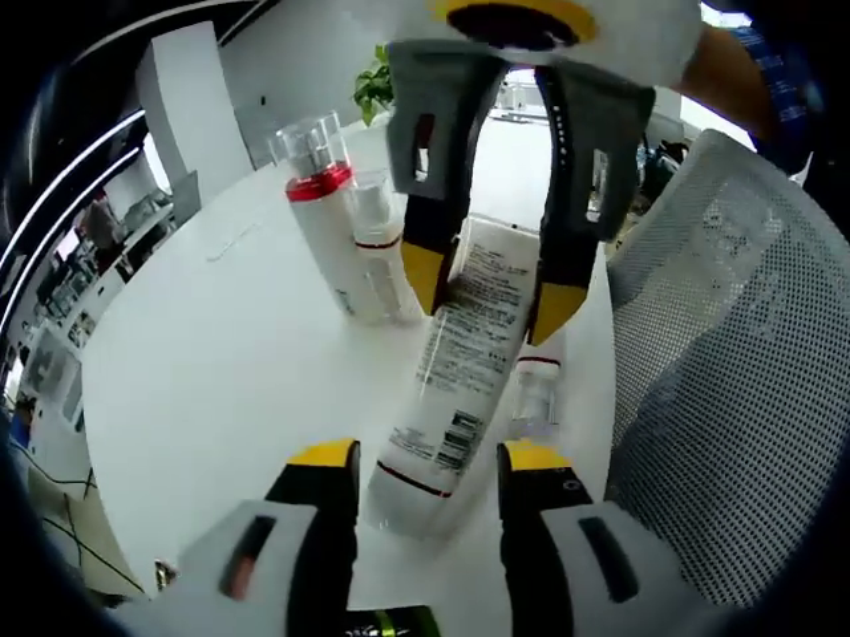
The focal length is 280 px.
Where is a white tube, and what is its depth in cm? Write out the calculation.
Position in the image: (473, 345)
Endpoints: (420, 365), (499, 396)
Apparent span = sqrt((499 - 420)^2 + (396 - 365)^2) = 85 px
Actual span: about 3.9 cm
Distance from the camera = focal length * actual span / apparent span = 280 * 3.9 / 85 = 12.8 cm
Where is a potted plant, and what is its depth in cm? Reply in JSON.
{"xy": [373, 96], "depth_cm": 80.3}
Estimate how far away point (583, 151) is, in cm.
6.8
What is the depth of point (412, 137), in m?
0.084
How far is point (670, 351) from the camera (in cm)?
15.0
